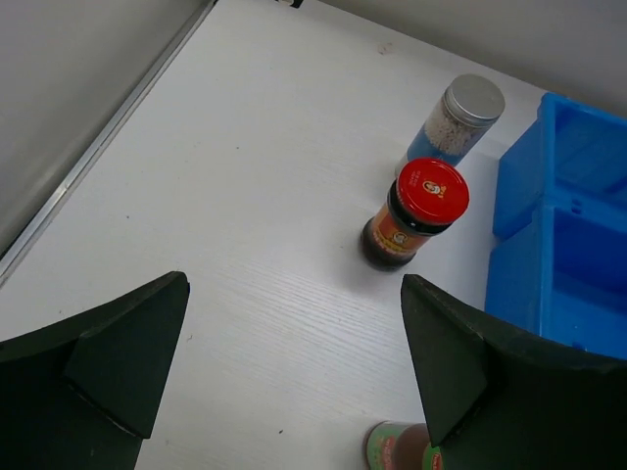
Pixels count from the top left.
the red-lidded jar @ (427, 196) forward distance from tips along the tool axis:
0.158 metres
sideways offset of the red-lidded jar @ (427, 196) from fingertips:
right 0.110 metres
